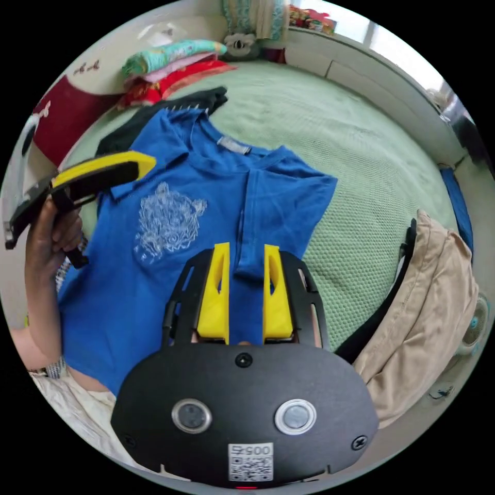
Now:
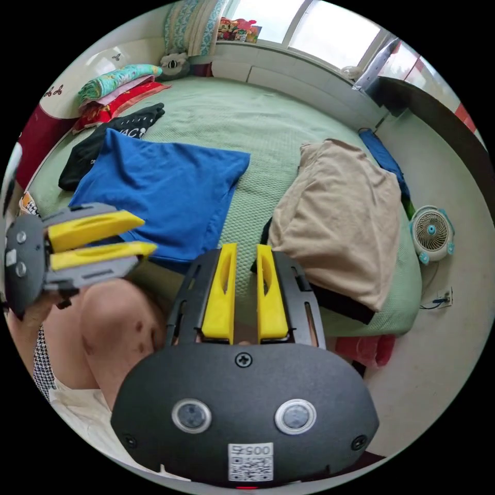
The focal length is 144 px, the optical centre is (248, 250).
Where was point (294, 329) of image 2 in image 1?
on the gripper
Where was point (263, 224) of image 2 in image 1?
[337, 340]
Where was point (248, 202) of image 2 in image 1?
[332, 304]
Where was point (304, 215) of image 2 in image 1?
[384, 384]
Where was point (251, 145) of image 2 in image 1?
[352, 187]
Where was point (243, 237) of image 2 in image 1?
hidden
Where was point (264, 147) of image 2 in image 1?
[367, 195]
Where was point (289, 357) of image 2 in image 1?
on the gripper
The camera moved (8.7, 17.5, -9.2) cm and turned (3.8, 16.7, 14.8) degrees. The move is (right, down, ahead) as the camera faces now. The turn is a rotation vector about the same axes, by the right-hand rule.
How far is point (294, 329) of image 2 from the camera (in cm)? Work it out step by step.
In image 1: it moves with the camera, so can't triangulate
Depth by eye ≈ 6.1 cm
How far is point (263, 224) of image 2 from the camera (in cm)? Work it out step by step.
In image 1: (337, 340)
Lens distortion: too large to triangulate
Depth by eye ≈ 29.5 cm
